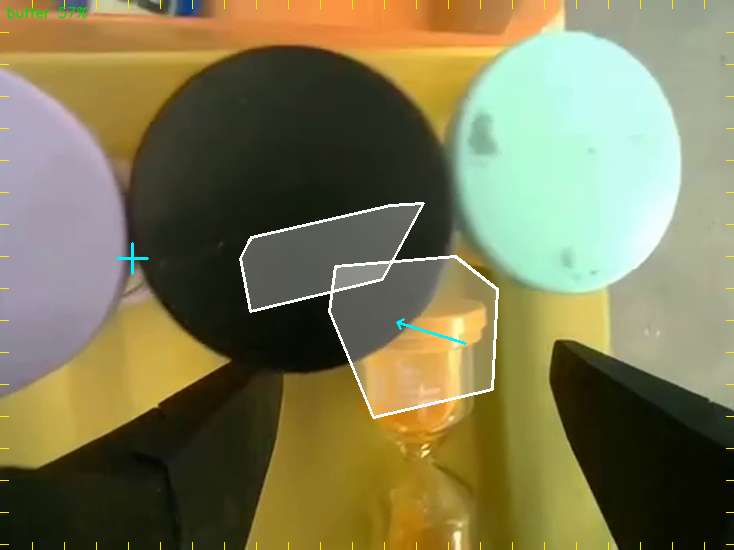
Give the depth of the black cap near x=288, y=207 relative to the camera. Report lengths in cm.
6.7 cm.
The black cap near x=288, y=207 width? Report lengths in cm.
4.4 cm.
